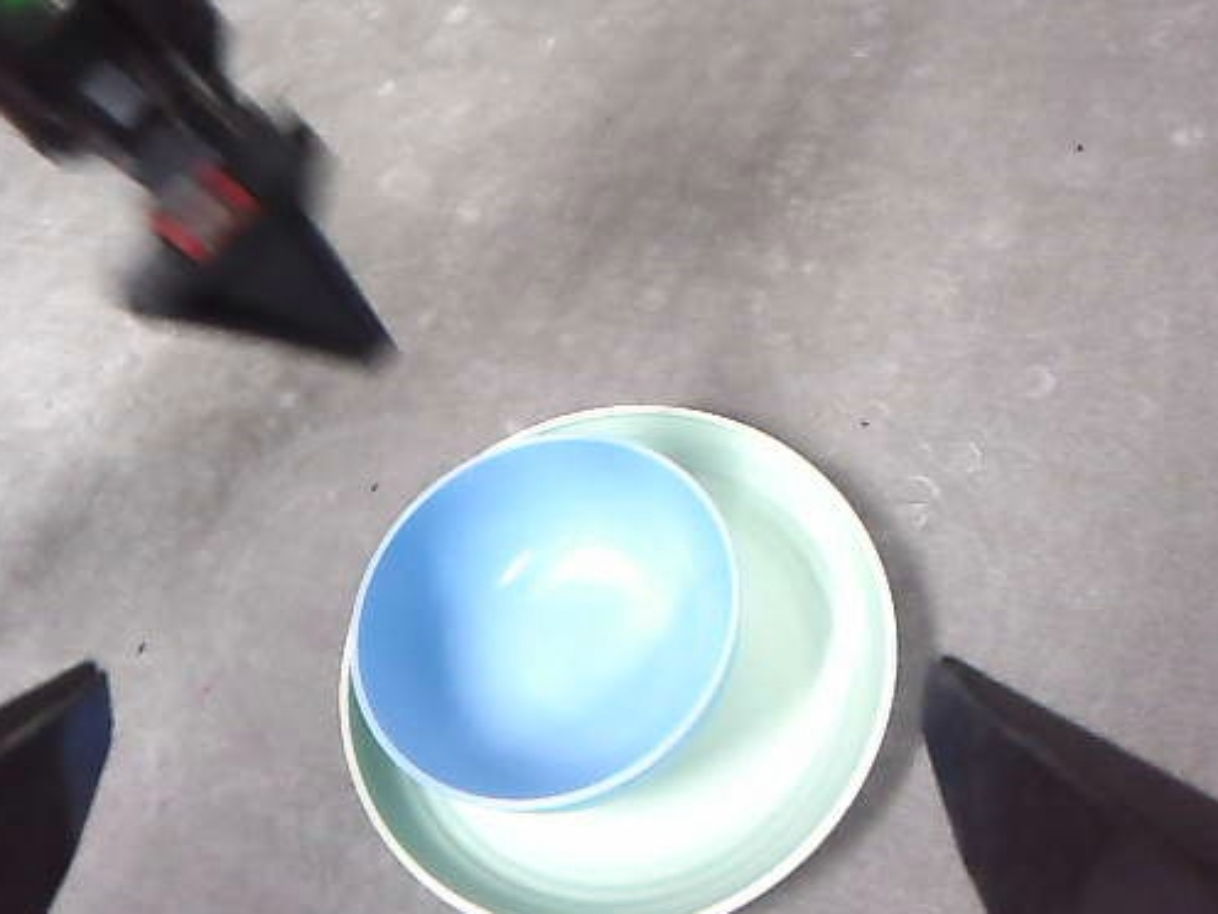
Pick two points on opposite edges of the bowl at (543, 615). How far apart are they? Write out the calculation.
Real size ≈ 12.6 cm
Edge pixels: (543, 443), (543, 804)
Apparent size = 804 - 443 = 361 px
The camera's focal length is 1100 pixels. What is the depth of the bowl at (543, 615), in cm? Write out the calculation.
Depth = focal length · real size / apparent size = 1100 · 12.6 / 361 = 38.4 cm
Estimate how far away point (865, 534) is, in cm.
37.6
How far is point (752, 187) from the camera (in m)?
0.519
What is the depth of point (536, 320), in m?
0.513
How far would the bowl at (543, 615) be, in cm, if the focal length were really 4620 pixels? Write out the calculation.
Depth = focal length · real size / apparent size = 4620 · 12.6 / 361 = 161.3 cm
